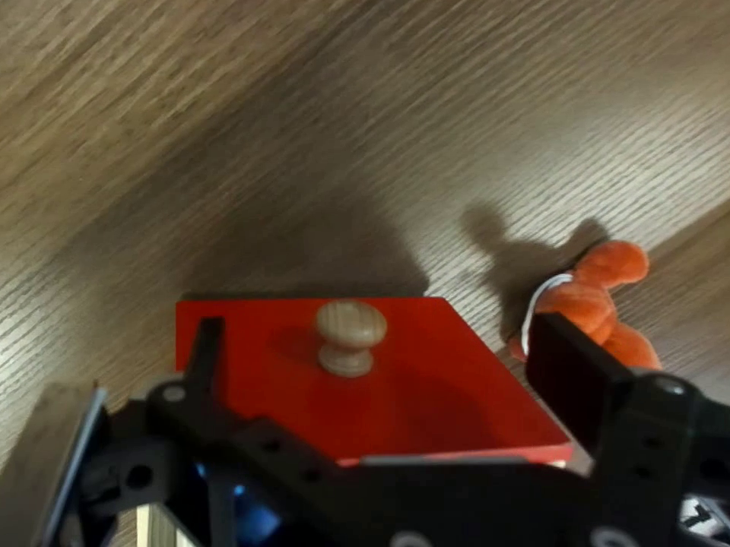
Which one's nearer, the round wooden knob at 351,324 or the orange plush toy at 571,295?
the round wooden knob

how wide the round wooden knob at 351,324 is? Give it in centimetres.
around 1.9cm

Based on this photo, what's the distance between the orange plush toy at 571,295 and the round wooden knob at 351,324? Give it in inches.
around 3.6in

